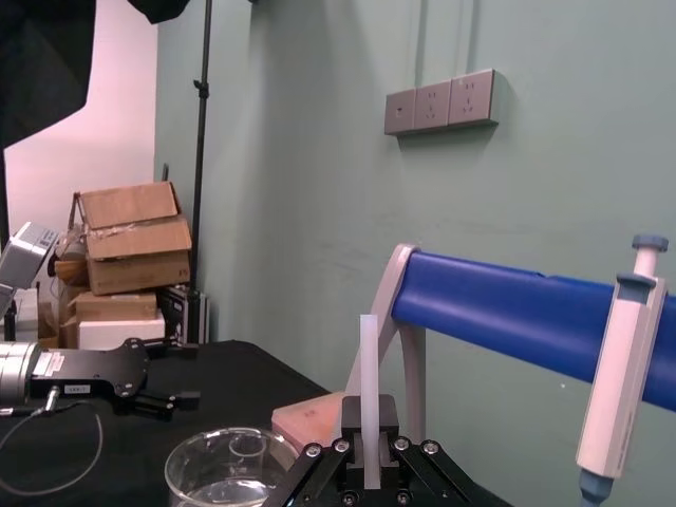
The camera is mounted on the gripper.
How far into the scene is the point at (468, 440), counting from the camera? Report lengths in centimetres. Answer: About 80.0 centimetres
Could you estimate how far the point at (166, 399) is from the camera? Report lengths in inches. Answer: About 15.8 inches
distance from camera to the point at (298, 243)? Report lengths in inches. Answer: About 50.2 inches
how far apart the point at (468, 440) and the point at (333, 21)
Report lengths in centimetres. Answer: About 108.5 centimetres
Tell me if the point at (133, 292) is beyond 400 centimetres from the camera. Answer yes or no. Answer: No
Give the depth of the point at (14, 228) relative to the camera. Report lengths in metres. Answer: About 2.167 metres
